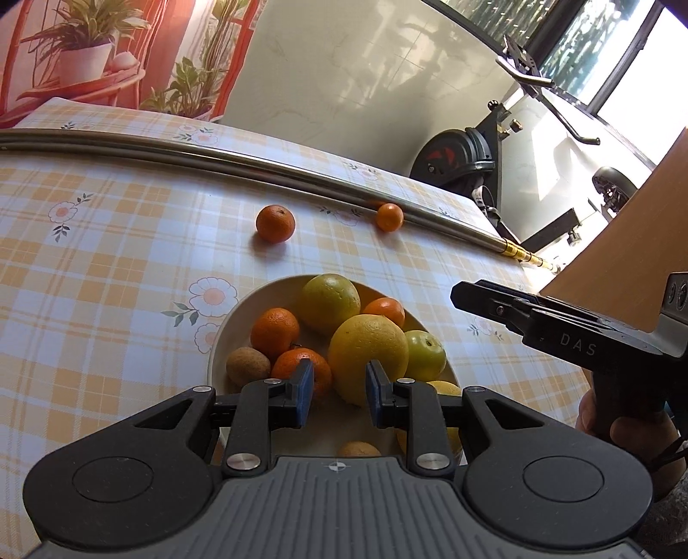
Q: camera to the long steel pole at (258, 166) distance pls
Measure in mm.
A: The camera is 344 mm from the long steel pole at (258, 166).
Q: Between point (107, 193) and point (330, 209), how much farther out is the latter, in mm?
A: Just about 141 mm.
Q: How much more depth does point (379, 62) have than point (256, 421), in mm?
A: Point (379, 62) sits 1089 mm further back.
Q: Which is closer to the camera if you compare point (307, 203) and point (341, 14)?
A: Point (307, 203) is the nearer one.
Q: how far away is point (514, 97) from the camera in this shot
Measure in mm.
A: Looks like 969 mm.
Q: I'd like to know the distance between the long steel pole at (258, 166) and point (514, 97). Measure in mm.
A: approx 1194 mm
